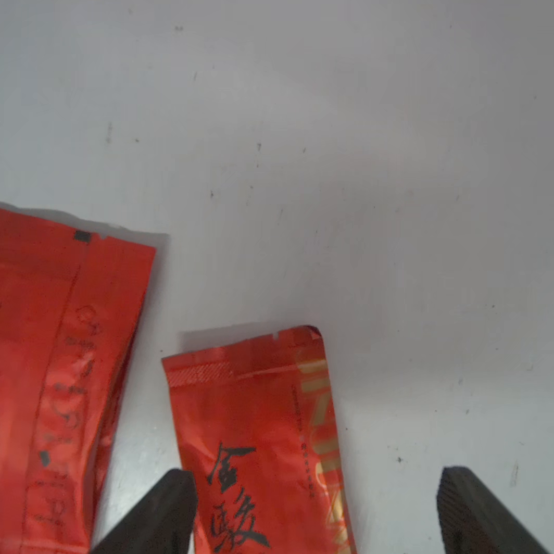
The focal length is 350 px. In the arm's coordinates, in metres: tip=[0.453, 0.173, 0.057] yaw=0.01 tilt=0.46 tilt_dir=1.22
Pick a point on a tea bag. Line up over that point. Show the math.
Tea bag: at (257, 457)
Where the gripper would land: (281, 425)
Offset right in the picture ≈ -0.009 m
Offset up in the picture ≈ -0.010 m
Picture right, in the arm's axes = (cos(yaw), sin(yaw)) = (cos(0.01), sin(0.01)) = (1.000, 0.010)
Picture up, in the arm's axes = (-sin(yaw), cos(yaw)) = (-0.010, 1.000)
Move = offset right * picture right + offset up * picture up = -0.009 * (1.000, 0.010) + (-0.010) * (-0.010, 1.000) = (-0.009, -0.010) m
New position = tip + move = (0.453, 0.173) + (-0.009, -0.010) = (0.444, 0.163) m
Length of the move = sqrt((-0.009)^2 + (-0.010)^2) = 0.013 m
Lined up to begin with (within 0.02 m)? 0.013 < 0.02, so yes
